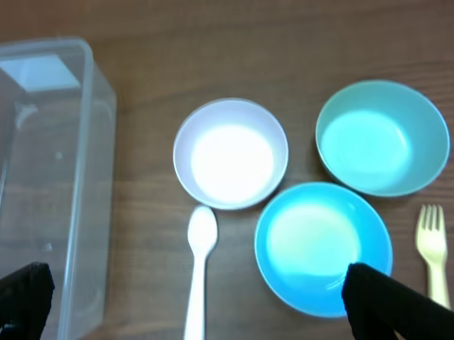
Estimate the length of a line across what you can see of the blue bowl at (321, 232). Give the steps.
Physical span ≈ 12.5 cm
Edge pixels: (272, 290), (367, 203)
Span in the image = sqrt((367 - 272)^2 + (290 - 203)^2) = 129 px
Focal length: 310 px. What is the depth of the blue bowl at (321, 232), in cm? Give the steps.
Depth = focal length * physical span / span in the image = 310 * 12.5 / 129 = 30.0 cm
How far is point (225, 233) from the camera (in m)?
0.347
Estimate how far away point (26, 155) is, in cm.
42.9
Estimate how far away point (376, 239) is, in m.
0.292
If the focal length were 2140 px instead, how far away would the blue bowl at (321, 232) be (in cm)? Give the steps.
Depth = focal length * physical span / span in the image = 2140 * 12.5 / 129 = 207.4 cm
